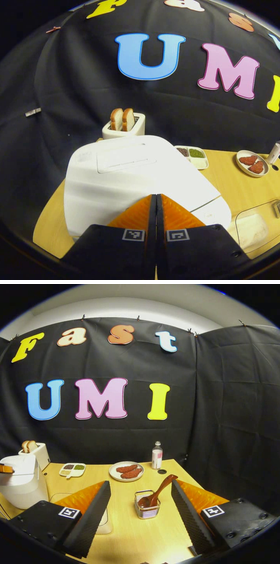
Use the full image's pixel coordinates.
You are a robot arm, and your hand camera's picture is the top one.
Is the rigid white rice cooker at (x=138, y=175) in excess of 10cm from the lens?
Yes.

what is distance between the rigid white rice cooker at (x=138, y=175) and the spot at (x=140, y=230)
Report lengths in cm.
12.6

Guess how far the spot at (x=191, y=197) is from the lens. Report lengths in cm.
14.8

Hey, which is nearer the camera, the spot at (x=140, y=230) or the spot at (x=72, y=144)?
spot at (x=140, y=230)

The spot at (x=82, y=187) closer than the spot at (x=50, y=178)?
Yes.

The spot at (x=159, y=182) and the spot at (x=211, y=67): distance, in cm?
60.1

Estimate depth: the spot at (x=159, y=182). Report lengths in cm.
17.9

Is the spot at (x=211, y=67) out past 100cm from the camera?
No.

